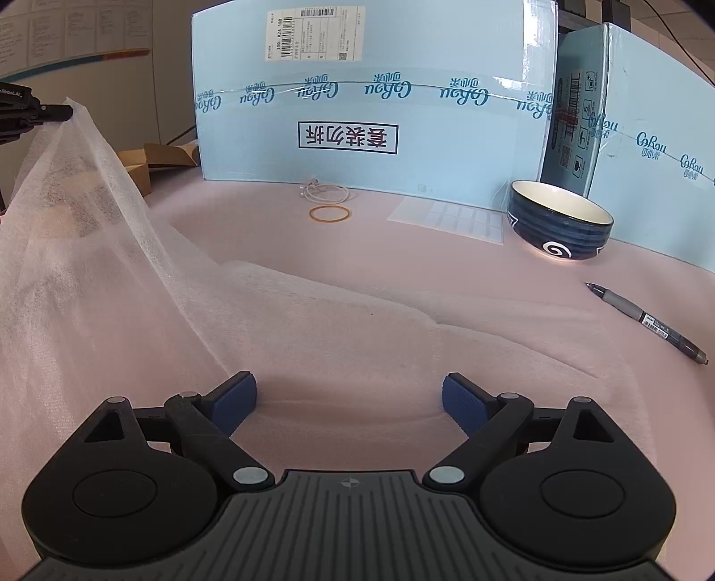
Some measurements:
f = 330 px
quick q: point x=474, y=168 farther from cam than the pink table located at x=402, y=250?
yes
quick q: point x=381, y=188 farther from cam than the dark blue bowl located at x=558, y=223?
yes
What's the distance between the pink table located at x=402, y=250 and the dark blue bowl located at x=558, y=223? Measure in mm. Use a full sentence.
The 3D distance between the pink table located at x=402, y=250 and the dark blue bowl located at x=558, y=223 comes to 142 millimetres.
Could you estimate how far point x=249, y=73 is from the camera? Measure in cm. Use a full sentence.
Relative to the camera, point x=249, y=73 sits at a depth of 35.7 centimetres.
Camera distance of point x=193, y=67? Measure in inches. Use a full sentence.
From the viewpoint of this photo, point x=193, y=67 is 14.4 inches away.
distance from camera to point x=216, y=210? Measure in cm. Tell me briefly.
From the lens, point x=216, y=210 is about 36.2 centimetres away.
